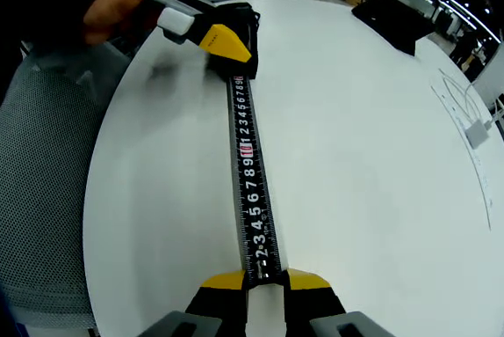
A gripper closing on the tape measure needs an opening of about 24 mm.
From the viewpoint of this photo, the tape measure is 123 mm away.
